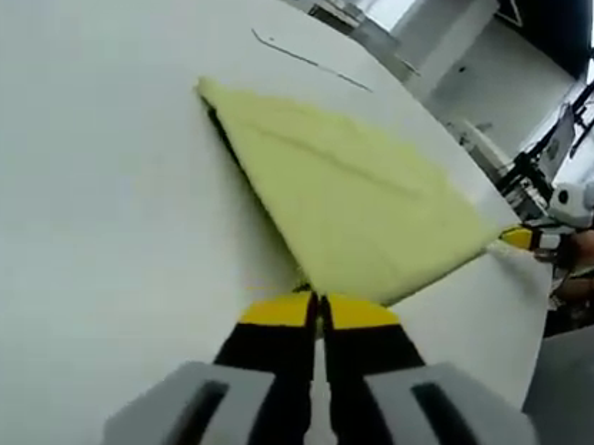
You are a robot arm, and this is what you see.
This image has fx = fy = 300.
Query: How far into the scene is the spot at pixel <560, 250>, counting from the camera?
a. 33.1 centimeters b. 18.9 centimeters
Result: a
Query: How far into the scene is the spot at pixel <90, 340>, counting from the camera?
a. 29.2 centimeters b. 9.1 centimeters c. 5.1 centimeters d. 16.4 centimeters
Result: b
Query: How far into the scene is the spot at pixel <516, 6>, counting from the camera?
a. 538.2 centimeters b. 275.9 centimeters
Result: b
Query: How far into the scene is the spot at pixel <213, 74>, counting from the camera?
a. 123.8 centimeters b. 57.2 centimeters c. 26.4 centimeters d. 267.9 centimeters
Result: c
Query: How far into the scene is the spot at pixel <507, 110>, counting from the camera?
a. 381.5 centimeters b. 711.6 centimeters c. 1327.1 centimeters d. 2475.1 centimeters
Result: a
